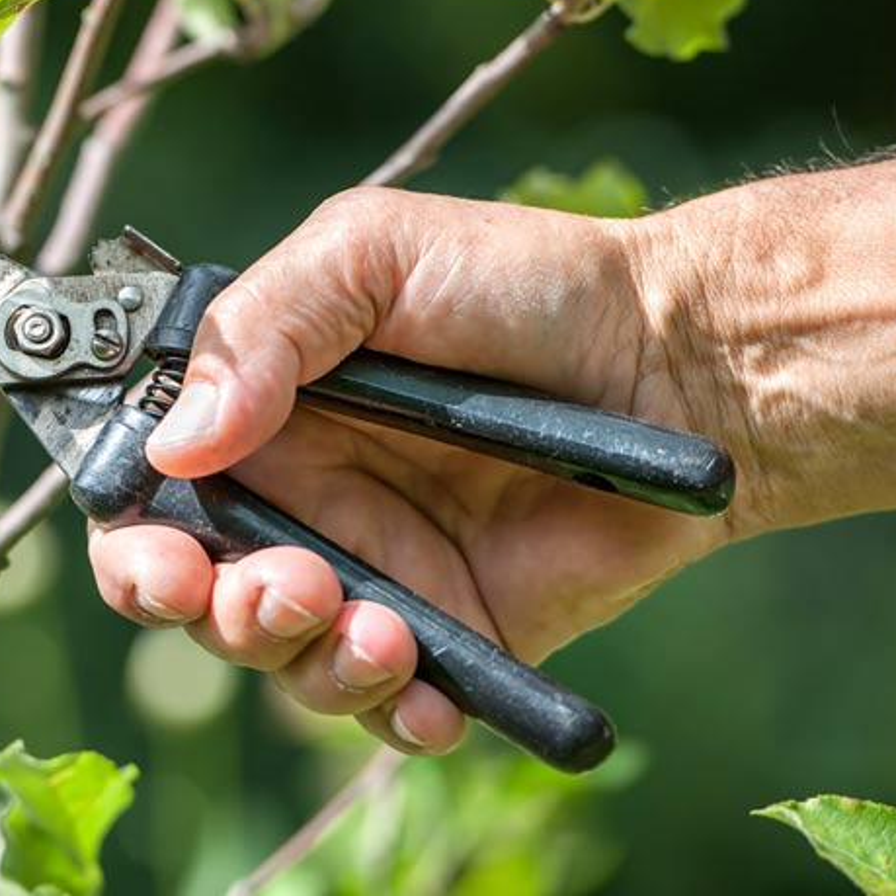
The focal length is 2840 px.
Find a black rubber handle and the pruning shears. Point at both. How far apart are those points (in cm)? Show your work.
Black rubber handle: pixel (432, 627), depth ≈ 53.8 cm
Pruning shears: pixel (108, 430), depth ≈ 56.0 cm
Difference across the image ≈ 7.2 cm
Depth difference = 56.0 - 53.8 = 2.2 cm
Total distance = √(difference across the image² + depth difference²) = √(7.2² + 2.2²) = 7.5 cm
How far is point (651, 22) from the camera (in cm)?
62.1
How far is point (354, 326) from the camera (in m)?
0.56
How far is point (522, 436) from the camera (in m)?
0.55
